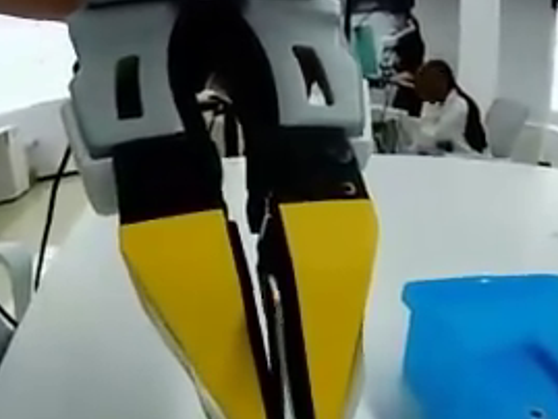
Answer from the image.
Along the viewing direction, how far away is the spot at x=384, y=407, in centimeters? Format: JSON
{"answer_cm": 20.1}
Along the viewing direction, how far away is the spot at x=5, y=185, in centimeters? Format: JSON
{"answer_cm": 360.0}
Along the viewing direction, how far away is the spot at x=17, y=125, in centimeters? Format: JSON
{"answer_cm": 403.8}
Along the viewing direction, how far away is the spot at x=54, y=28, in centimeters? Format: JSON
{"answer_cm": 395.9}
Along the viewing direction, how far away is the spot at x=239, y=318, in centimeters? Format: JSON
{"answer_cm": 7.6}
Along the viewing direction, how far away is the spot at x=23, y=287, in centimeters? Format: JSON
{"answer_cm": 80.1}
